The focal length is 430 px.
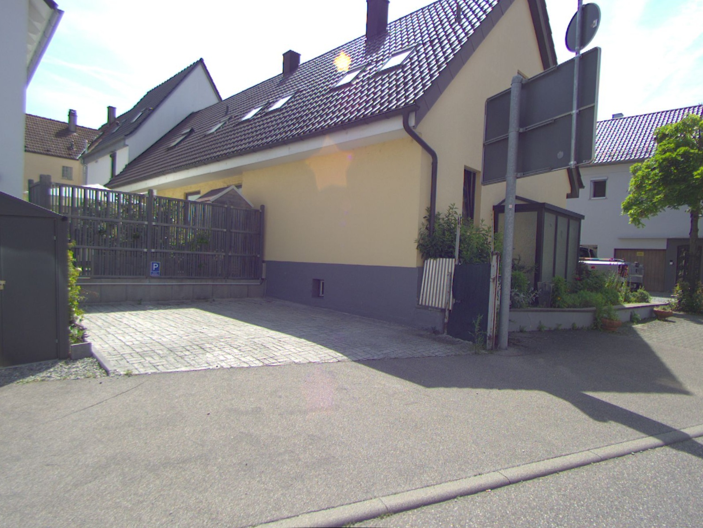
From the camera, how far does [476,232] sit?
8553 millimetres

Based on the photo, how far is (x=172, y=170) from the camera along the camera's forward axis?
14465 millimetres

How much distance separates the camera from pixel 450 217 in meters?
8.72

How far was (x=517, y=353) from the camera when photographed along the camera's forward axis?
671 centimetres

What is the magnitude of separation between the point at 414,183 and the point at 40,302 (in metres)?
6.14

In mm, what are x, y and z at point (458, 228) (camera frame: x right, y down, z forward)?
(1992, -632, 8091)

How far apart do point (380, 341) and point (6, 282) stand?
4.77 meters

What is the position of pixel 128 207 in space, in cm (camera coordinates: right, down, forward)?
(-486, -120, 933)

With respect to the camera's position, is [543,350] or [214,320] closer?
[543,350]

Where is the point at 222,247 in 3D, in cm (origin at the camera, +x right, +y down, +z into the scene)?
(-327, -39, 1088)

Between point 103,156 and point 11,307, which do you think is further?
point 103,156

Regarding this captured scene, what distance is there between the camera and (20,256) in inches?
184

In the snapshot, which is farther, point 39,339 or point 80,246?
point 80,246

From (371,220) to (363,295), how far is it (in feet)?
4.98

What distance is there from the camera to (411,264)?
8.24m

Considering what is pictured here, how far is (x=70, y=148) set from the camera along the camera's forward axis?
2821 centimetres

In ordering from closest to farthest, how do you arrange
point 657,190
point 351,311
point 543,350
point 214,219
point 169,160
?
1. point 543,350
2. point 351,311
3. point 214,219
4. point 657,190
5. point 169,160

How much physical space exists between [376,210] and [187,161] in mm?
7644

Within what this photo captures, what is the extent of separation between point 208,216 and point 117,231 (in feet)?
6.82

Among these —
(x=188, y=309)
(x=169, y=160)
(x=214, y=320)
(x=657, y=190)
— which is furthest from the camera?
(x=169, y=160)

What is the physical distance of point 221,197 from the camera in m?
11.0

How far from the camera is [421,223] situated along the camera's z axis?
8.33 meters

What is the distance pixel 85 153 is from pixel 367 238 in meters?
23.5
